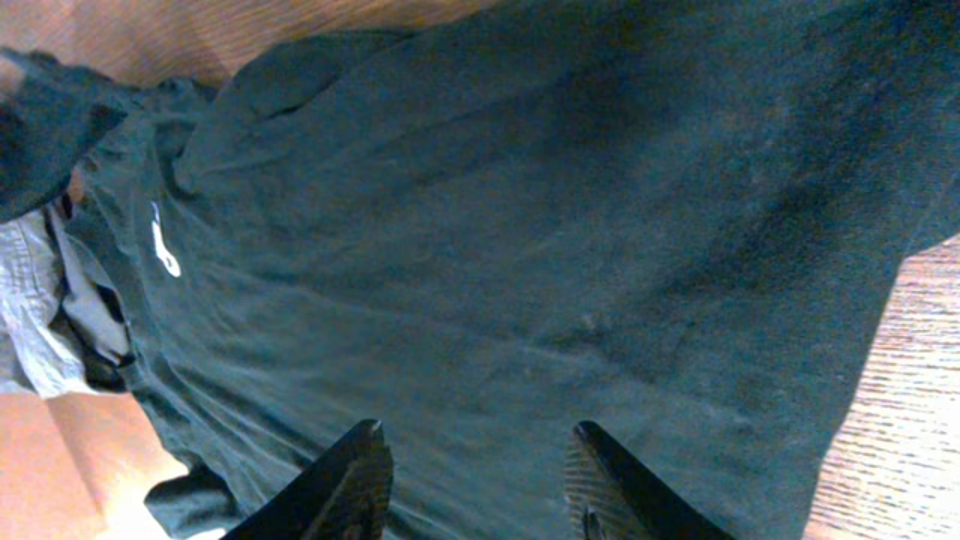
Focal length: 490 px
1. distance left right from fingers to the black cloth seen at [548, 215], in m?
It comes to 0.024 meters to the right.
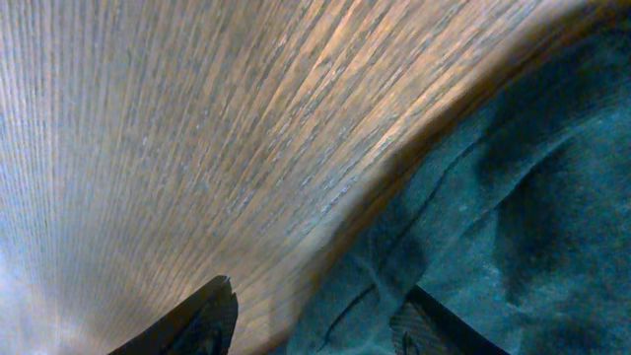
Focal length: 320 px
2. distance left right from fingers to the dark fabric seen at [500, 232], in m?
It comes to 0.047 meters to the right.
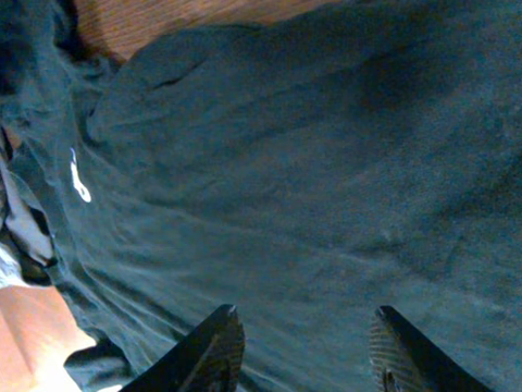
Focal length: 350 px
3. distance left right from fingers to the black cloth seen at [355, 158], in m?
It comes to 0.023 meters to the right.
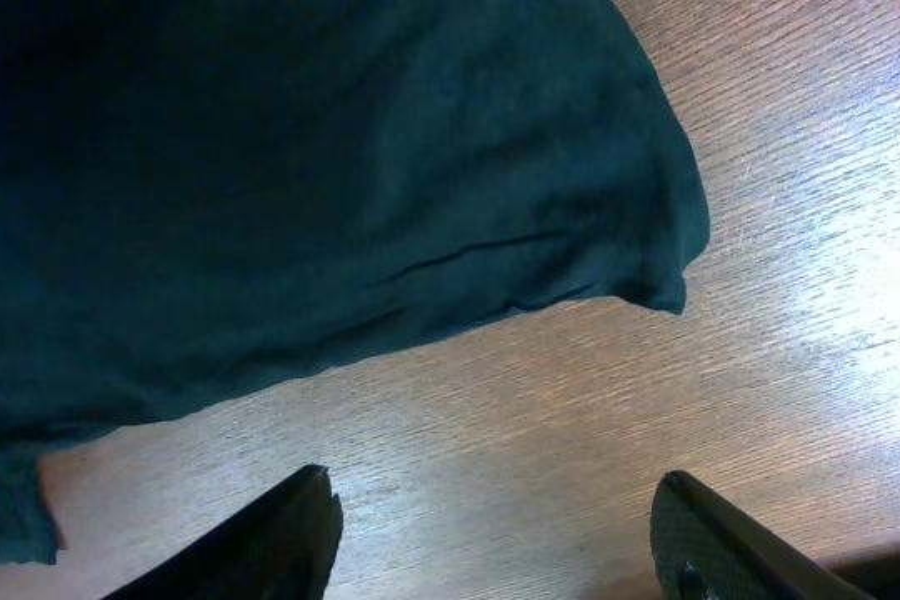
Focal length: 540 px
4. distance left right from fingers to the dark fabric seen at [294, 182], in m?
It comes to 0.076 meters to the left.
